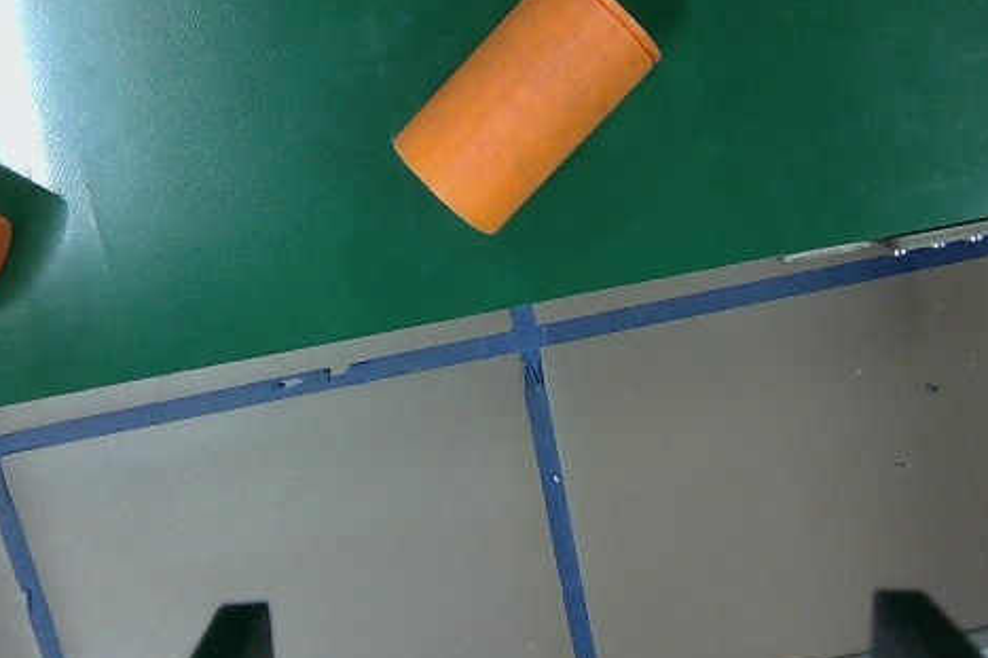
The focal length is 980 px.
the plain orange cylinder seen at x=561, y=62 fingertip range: 7.6 inches.
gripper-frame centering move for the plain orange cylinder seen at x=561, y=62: Right by 0.4 inches and up by 4.1 inches.
